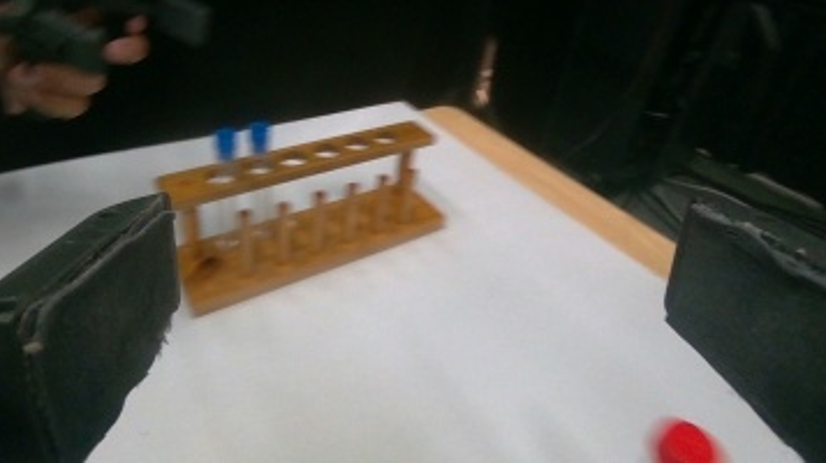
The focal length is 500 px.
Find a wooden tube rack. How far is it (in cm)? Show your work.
Location: (255, 258)
Edges: (291, 147), (323, 270)
Size in the image = √((323 - 291)² + (270 - 147)²) = 127 px
Real size ≈ 10.4 cm
Distance from the camera = focal length · real size / size in the image = 500 · 10.4 / 127 = 40.9 cm
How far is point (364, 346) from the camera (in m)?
0.36
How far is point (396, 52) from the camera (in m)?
1.50
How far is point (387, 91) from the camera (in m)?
1.57
